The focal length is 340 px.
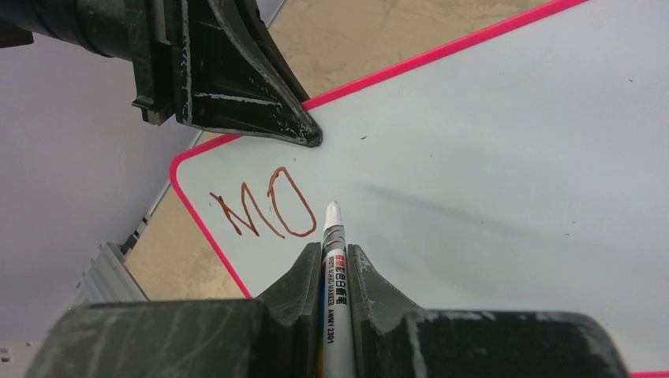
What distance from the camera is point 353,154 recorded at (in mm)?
223

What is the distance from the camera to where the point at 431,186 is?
0.714 feet

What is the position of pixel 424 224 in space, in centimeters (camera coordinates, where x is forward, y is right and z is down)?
(23.1, 5.7, 2.0)

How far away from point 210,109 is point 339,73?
1.093ft

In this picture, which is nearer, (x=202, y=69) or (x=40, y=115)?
(x=202, y=69)

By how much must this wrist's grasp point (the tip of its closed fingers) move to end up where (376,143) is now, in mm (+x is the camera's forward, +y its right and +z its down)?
(66, 24, -58)

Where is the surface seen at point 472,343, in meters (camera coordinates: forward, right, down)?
(0.032, 0.013, 0.014)

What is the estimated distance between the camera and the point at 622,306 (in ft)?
0.754

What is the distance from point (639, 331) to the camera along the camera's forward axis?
9.38 inches

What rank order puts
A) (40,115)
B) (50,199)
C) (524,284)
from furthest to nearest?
1. (50,199)
2. (40,115)
3. (524,284)

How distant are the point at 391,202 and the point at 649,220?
0.148 meters

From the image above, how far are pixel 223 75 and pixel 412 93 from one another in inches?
4.35

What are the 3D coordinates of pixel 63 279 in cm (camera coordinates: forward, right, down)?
(61.7, -50.6, 15.6)

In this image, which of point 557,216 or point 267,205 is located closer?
point 557,216

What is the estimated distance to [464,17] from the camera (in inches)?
17.40

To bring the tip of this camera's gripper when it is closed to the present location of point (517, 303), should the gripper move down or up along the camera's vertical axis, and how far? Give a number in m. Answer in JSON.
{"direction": "down", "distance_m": 0.054}

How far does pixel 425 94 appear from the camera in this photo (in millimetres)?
193

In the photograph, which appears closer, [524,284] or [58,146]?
[524,284]

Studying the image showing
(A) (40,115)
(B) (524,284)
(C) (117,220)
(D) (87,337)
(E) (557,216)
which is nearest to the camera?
(D) (87,337)

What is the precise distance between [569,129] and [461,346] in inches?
7.59

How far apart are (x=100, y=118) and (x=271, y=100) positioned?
0.491 metres

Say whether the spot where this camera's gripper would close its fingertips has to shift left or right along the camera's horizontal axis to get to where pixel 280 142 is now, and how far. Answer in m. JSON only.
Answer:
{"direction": "left", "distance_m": 0.039}

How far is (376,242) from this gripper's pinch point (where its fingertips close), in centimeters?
10.5

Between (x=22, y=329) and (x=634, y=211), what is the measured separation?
0.872m

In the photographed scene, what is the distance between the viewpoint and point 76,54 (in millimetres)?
491

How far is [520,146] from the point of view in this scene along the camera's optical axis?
192 millimetres

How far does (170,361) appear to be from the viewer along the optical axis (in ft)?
0.101
